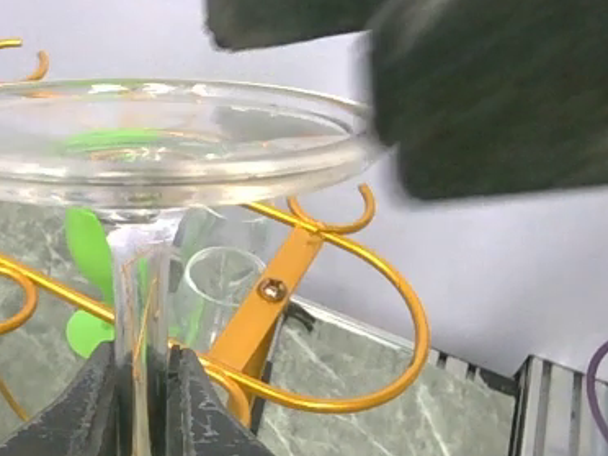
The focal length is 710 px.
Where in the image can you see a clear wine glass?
[131, 141]

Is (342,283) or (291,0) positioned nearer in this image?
(291,0)

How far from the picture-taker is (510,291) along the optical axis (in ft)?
2.341

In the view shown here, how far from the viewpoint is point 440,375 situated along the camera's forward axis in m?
0.697

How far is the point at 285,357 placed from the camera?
0.664 m

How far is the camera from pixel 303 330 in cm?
69.8

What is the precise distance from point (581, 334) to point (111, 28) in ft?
1.757

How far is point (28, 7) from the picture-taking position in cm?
68.7

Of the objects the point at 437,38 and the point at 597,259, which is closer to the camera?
the point at 437,38

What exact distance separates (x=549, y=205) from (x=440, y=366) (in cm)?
18.6

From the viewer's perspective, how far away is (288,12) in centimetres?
13.5

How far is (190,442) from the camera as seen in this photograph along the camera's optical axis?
88mm

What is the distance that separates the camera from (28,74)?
0.724m

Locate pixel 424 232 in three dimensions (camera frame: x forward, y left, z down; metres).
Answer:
(0.703, -0.111, 0.006)

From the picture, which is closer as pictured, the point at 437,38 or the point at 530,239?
the point at 437,38

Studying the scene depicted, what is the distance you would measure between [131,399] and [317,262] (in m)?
0.656

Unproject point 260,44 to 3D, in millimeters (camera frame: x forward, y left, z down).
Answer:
(137, 9, -35)

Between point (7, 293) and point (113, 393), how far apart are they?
589mm
